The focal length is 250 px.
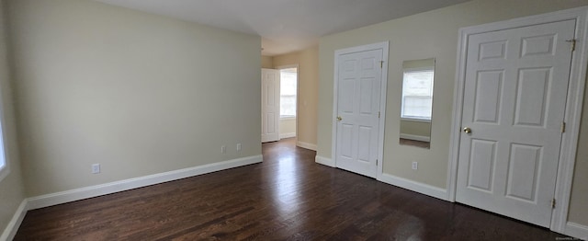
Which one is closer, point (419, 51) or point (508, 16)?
point (508, 16)

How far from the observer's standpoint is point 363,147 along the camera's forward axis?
13.4 ft

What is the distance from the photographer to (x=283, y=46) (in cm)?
548

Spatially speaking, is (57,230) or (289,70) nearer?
(57,230)

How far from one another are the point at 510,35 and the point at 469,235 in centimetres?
210

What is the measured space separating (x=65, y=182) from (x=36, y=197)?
0.89ft

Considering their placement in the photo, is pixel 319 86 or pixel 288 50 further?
pixel 288 50

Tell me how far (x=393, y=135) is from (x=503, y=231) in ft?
5.33

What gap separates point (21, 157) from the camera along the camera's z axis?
2.69m

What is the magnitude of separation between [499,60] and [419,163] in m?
1.52

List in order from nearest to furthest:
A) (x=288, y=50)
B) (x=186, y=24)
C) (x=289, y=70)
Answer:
(x=186, y=24), (x=288, y=50), (x=289, y=70)

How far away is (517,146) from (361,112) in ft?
6.43

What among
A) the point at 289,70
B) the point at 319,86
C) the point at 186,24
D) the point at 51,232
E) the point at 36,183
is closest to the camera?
the point at 51,232

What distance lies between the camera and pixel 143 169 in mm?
3512

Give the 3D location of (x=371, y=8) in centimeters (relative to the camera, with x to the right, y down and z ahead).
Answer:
(97, -139, 309)

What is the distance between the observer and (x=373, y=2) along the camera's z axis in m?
2.88

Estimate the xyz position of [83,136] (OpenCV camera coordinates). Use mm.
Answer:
(-2572, 196, 3018)

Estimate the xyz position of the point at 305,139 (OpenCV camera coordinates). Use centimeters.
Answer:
(29, 47, 621)

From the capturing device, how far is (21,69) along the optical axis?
264 cm

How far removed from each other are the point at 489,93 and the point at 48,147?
5039 mm

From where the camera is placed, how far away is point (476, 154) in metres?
2.92

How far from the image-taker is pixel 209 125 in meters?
4.12

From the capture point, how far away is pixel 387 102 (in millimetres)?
3719
